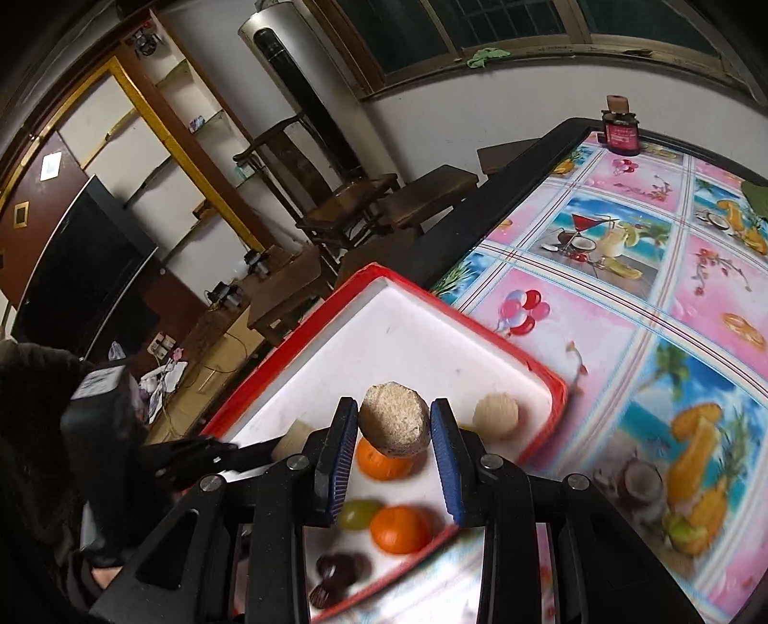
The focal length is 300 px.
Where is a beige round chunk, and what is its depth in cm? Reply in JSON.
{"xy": [393, 419], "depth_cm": 12.0}
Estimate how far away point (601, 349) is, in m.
0.169
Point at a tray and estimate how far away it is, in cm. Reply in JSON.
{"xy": [379, 330], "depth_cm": 26.0}
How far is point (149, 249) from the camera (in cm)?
125.6
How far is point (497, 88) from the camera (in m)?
0.908
